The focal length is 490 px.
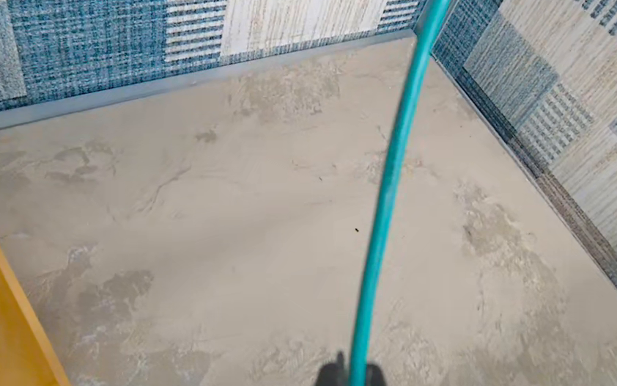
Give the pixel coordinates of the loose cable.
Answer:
(390, 162)

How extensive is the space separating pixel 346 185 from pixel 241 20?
0.228 meters

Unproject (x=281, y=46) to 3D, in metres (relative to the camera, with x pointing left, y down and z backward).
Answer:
(0.036, -0.190, -0.663)

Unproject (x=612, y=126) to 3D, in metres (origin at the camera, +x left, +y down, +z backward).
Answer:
(-0.383, -0.078, -0.578)

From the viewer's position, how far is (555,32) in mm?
602

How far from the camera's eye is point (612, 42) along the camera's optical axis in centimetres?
54.4

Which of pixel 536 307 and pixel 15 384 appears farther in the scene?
pixel 536 307

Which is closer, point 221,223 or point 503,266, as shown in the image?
point 221,223

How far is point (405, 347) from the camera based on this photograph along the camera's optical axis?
0.486m

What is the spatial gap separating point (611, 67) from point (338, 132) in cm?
34.4

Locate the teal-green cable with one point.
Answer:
(411, 85)

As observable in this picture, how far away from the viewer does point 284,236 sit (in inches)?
20.24

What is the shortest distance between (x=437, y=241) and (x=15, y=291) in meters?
0.392

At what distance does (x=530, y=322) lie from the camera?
20.99 inches

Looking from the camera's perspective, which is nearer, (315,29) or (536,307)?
(536,307)

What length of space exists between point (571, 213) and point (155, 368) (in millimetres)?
556

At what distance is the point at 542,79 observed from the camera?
2.106 ft

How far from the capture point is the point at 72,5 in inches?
18.74

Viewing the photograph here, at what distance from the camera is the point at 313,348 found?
46.6 cm
